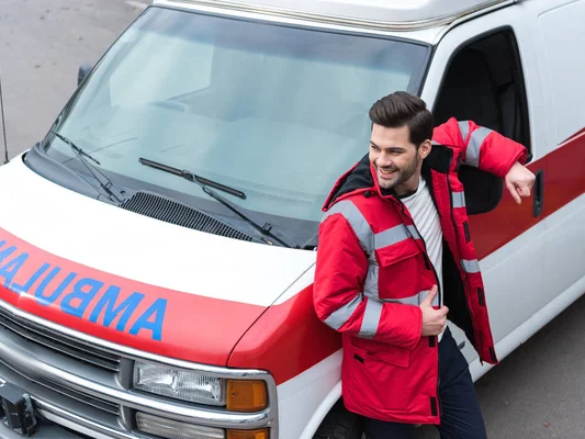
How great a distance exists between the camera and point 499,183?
369cm

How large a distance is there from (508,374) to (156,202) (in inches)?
99.7

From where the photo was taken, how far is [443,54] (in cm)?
361

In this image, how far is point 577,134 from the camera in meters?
4.40

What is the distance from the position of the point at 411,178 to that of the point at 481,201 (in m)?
0.78

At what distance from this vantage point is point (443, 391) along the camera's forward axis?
3.35m

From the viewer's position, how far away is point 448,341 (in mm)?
3357

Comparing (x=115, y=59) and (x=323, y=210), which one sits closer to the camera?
(x=323, y=210)

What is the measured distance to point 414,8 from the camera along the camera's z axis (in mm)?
3641

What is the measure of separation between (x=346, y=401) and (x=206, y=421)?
53cm

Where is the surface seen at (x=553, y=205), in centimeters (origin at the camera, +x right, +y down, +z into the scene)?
(129, -7, 432)

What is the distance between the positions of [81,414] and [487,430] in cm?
223

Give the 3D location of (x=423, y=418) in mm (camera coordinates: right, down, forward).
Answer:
(465, 709, 3096)

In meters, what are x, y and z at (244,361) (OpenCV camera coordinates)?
(-0.16, 0.47, 2.85)

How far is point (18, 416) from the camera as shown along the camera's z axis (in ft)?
10.7

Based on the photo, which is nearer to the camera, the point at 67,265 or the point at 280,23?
the point at 67,265

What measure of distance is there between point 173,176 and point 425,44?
118 centimetres

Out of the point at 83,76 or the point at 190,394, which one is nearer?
the point at 190,394

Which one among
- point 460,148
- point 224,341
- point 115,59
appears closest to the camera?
point 224,341

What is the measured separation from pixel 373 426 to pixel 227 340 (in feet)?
2.36

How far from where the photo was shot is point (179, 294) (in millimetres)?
3040

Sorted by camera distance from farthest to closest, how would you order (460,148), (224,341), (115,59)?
(115,59) > (460,148) > (224,341)

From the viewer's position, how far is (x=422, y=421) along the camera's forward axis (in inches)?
122
